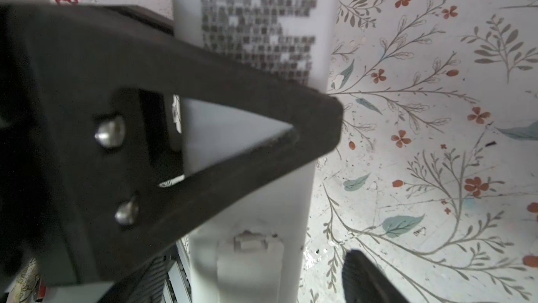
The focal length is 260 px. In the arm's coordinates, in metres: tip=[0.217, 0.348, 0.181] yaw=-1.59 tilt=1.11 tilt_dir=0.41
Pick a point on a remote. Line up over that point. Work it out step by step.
Remote: pixel (258, 12)
Spot straight below the gripper: (251, 264)
Offset right in the picture ≈ 0.039 m
Offset up in the picture ≈ 0.056 m
Picture right, in the arm's axes = (cos(yaw), sin(yaw)) = (cos(-1.59), sin(-1.59)) = (-0.019, -1.000)
Picture up, in the arm's axes = (-sin(yaw), cos(yaw)) = (1.000, -0.019)
Move = offset right * picture right + offset up * picture up = 0.039 * (-0.019, -1.000) + 0.056 * (1.000, -0.019) = (0.055, -0.040) m
Target = tip + move = (0.217, 0.348) + (0.055, -0.040) = (0.272, 0.308) m
Length of the move = sqrt(0.055^2 + (-0.040)^2) = 0.068 m
Lined up already (within 0.02 m)? 0.068 >= 0.02, so no
